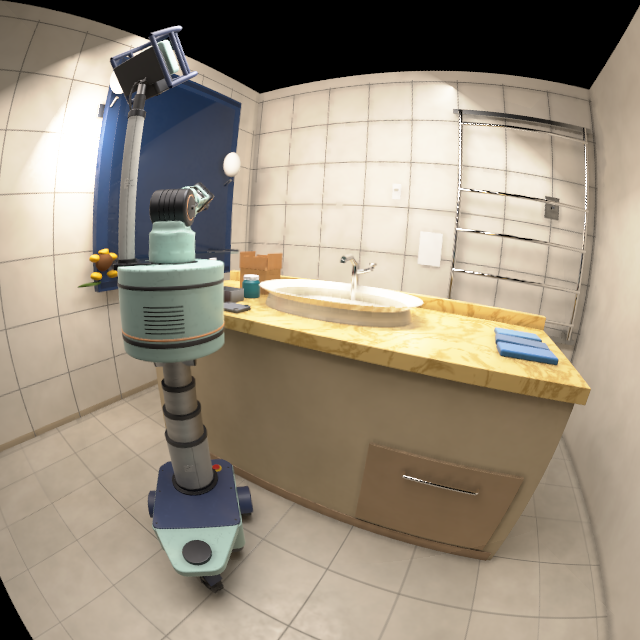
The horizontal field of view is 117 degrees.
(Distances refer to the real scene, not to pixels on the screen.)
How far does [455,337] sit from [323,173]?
6.731 ft

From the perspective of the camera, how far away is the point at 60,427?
58.85 inches

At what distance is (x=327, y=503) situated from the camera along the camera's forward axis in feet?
4.016

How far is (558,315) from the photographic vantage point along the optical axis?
1.913 metres

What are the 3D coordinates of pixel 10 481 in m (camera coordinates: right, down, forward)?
(-1.678, 0.876, 0.923)

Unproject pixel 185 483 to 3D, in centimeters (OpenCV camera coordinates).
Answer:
(-51.7, 62.9, 101.2)

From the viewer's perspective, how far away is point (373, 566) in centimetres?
96.5

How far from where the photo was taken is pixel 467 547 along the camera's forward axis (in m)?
0.955

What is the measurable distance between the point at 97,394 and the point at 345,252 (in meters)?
2.269

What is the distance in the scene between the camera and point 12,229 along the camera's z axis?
108.5 centimetres

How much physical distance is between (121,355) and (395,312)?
1.928 meters

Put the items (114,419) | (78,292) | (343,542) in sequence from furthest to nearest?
(114,419)
(78,292)
(343,542)

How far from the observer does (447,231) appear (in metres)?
2.201

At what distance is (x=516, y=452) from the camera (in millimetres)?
820

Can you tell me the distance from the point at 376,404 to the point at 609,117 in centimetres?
244.6

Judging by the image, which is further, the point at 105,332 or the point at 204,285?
the point at 105,332

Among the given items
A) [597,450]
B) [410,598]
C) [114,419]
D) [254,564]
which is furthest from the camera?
[114,419]

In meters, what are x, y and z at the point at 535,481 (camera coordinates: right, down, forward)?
(0.743, 0.557, 0.797)

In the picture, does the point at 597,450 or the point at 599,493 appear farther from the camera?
the point at 597,450

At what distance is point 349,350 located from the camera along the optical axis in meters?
0.979

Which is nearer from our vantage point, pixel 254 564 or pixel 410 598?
pixel 410 598

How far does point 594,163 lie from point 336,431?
8.589ft

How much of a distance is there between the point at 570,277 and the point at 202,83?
3352 millimetres
